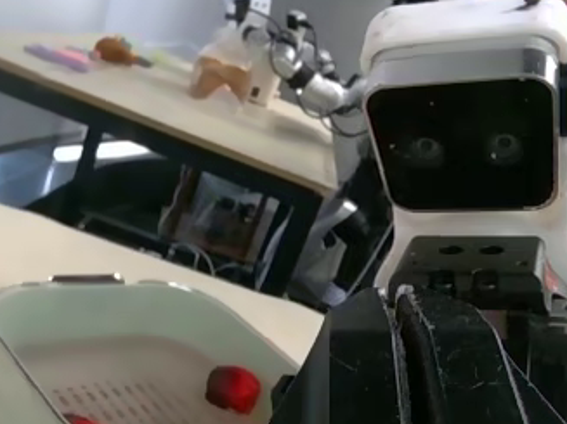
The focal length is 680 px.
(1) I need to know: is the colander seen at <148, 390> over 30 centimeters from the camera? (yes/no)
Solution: yes
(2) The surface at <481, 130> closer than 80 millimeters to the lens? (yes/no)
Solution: no
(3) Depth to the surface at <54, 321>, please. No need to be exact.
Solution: It's about 39 centimeters away.
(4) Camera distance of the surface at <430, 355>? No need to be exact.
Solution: About 7 centimeters from the camera.
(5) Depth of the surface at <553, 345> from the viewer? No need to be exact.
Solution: It's roughly 16 centimeters from the lens.
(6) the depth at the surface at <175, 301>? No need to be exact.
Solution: 44 centimeters.
